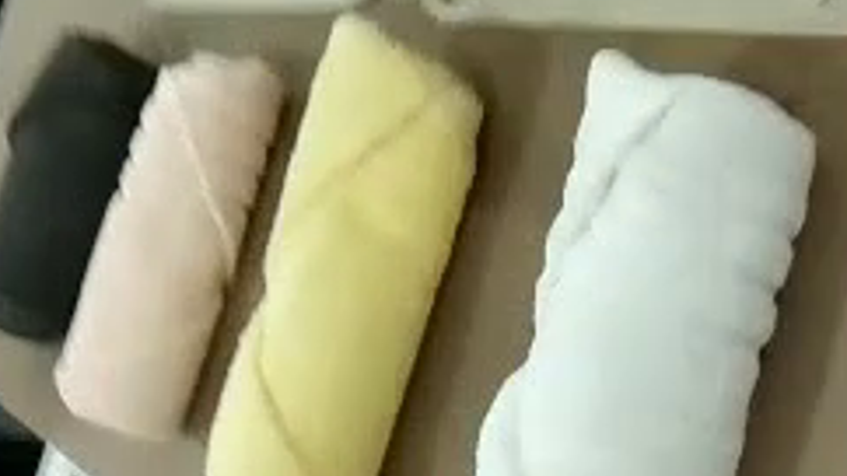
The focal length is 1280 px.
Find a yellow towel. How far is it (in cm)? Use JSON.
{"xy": [383, 145], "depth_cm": 53.5}
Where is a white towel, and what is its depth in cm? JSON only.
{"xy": [617, 432], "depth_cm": 39.6}
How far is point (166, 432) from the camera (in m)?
0.684
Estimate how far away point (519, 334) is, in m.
0.530
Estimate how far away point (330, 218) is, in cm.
53.6
